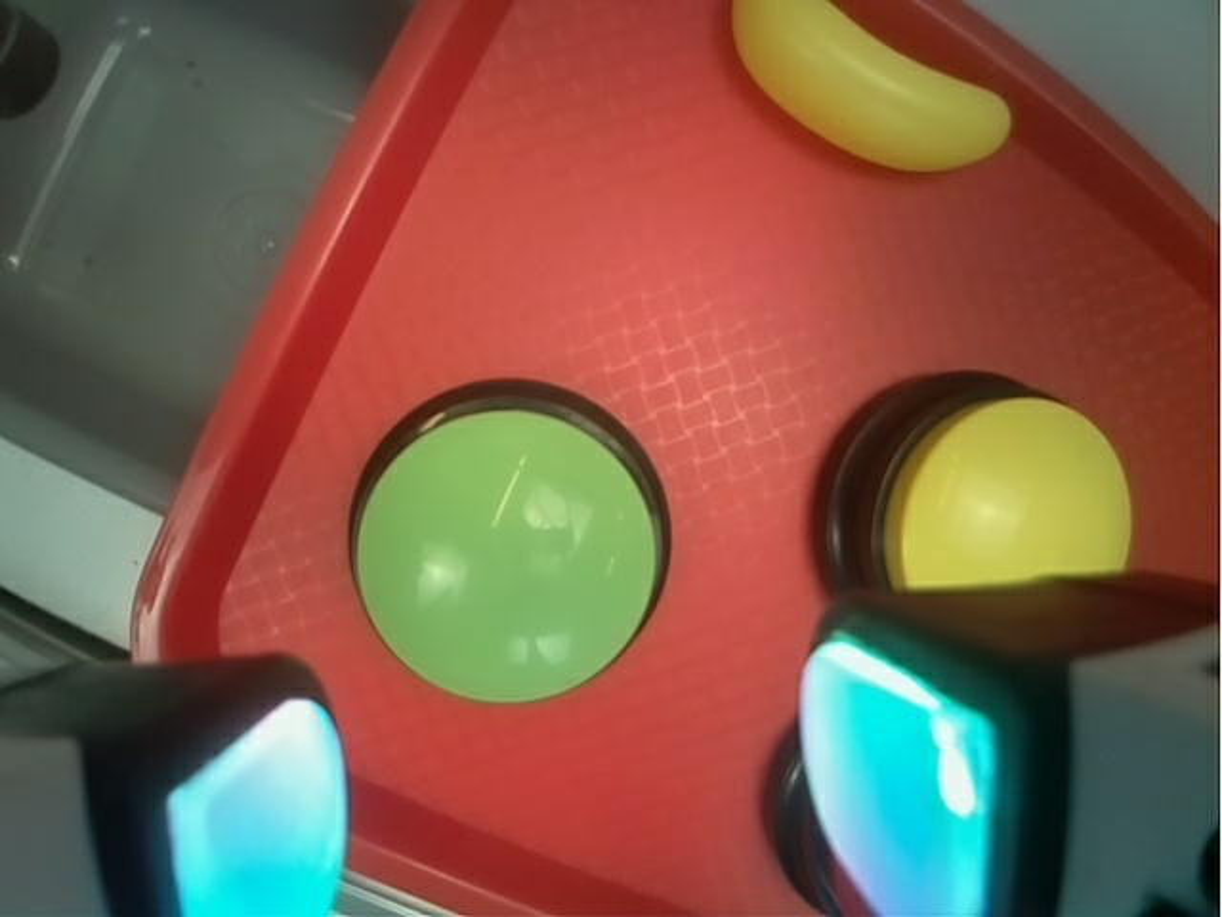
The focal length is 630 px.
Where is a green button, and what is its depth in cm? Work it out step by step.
Pixel: (510, 549)
Opposite edges: (403, 451), (612, 660)
Size in the image = √((612 − 403)² + (660 − 451)²) = 296 px
Actual size ≈ 6.8 cm
Distance = focal length × actual size / size in the image = 630 × 6.8 / 296 = 14.5 cm
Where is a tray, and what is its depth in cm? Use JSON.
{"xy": [566, 199], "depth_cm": 17.2}
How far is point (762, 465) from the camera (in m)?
0.180
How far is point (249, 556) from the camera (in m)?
0.172
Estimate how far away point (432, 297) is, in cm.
17.1
